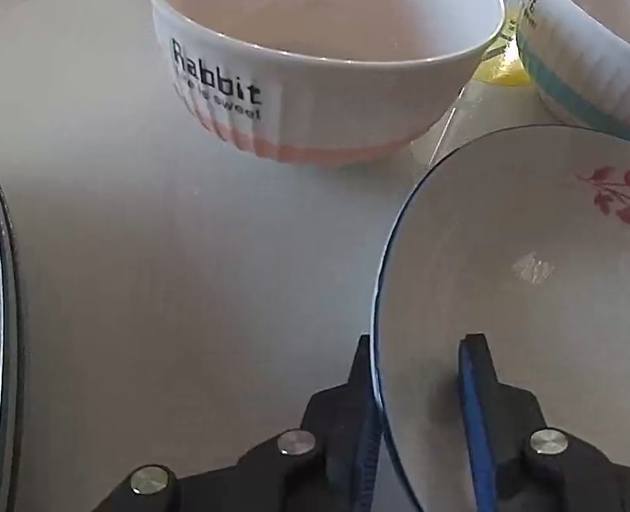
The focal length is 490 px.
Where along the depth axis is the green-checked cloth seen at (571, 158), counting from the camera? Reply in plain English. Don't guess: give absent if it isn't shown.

absent

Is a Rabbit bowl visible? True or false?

true

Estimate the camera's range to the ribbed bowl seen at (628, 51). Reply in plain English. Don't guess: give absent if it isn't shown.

Estimated at 13.5 centimetres.

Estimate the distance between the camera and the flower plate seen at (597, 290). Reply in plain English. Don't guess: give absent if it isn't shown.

About 15.0 centimetres.

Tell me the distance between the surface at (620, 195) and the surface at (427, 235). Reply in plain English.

Looks like 8.9 centimetres.

